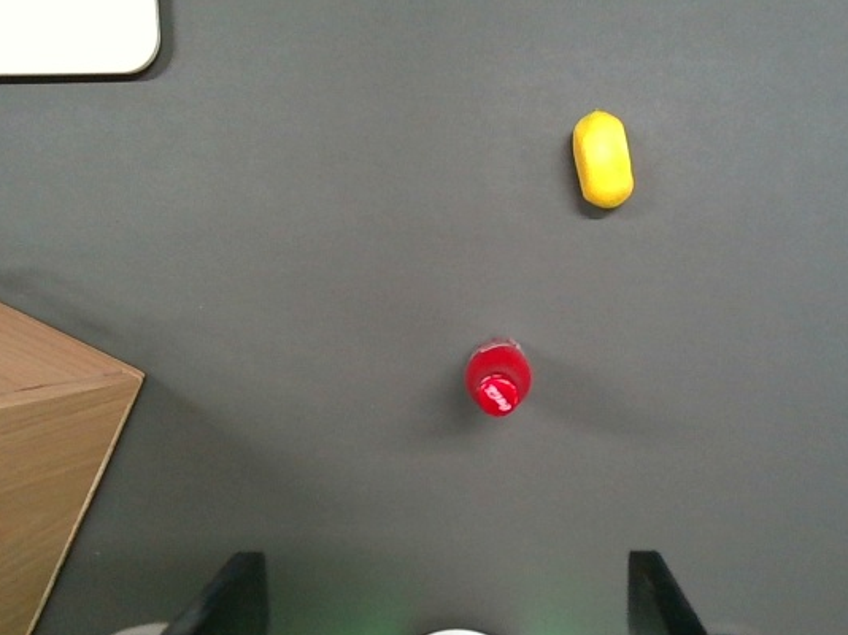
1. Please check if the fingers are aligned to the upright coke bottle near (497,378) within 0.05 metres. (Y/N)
Y
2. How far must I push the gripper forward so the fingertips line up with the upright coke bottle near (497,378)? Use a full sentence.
Along the gripper's pointing direction, the upright coke bottle near (497,378) lies ahead of the fingertips by 25.2 centimetres.
